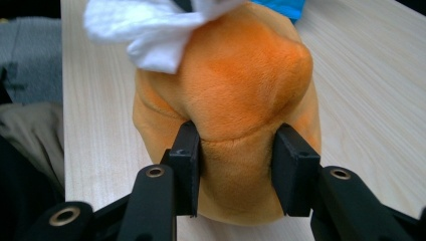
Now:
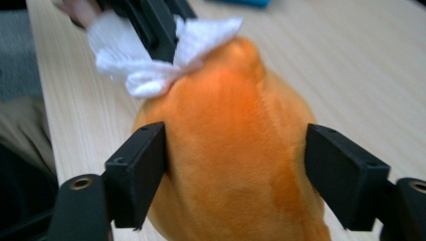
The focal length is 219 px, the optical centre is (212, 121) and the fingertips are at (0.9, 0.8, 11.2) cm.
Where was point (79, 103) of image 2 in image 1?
[98, 105]
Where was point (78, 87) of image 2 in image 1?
[99, 89]
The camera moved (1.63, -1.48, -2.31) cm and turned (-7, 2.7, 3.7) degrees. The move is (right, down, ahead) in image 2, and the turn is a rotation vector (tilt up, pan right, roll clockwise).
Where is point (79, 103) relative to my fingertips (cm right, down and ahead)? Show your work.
Match in image 1: (98, 105)
Lens distortion: small
With the camera's turn undone = (98, 105) rotated by (7, -2.7, -3.7) degrees = (81, 85)
Disparity in y = 85 - 103 = -18 px
Pixels from centre = 85 - 121 = -36 px
Depth = (focal length * move down - pixels from centre * move ahead) / disparity = (219 * (-1.48) - (-36) * (-2.31)) / (-18) = (-324.12 - 83.16) / (-18) = -407.28 / (-18) = 22.6 cm
Right of the camera = (x - centre x) * depth / focal length = (79 - 212) * 22.6 / 219 = -13.7 cm
Down from the camera = (y - centre y) * depth / focal length = (103 - 121) * 22.6 / 219 = -1.9 cm
Offset = (right, down, depth) - fingertips = (-13.7, -1.9, 22.6) - (0.9, 0.8, 11.2) = (-14.6, -2.7, 11.4) cm
Would the fingertips close on that exact spot? no
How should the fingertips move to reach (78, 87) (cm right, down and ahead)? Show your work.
Match in image 1: (99, 89)
Lens distortion: small
With the camera's turn undone = (99, 89) rotated by (7, -2.7, -3.7) degrees = (80, 68)
Disparity in y = 68 - 87 = -19 px
Pixels from centre = 68 - 121 = -53 px
Depth = (focal length * move down - pixels from centre * move ahead) / disparity = (219 * (-1.48) - (-53) * (-2.31)) / (-19) = (-324.12 - 122.43) / (-19) = -446.55 / (-19) = 23.5 cm
Right of the camera = (x - centre x) * depth / focal length = (78 - 212) * 23.5 / 219 = -14.4 cm
Down from the camera = (y - centre y) * depth / focal length = (87 - 121) * 23.5 / 219 = -3.6 cm
Offset = (right, down, depth) - fingertips = (-14.4, -3.6, 23.5) - (0.9, 0.8, 11.2) = (-15.3, -4.4, 12.3) cm
Would the fingertips close on that exact spot? no
